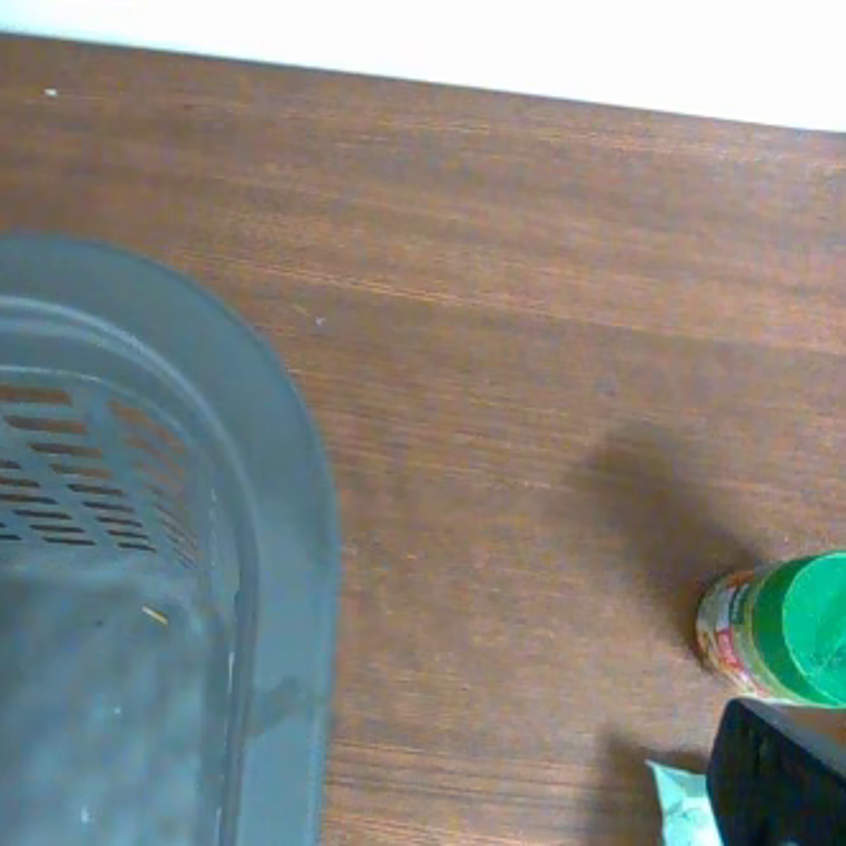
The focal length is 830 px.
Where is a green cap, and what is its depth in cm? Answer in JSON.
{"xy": [842, 615], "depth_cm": 35.5}
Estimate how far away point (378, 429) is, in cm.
46.4
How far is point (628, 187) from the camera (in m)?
0.501
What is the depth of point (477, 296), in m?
0.484
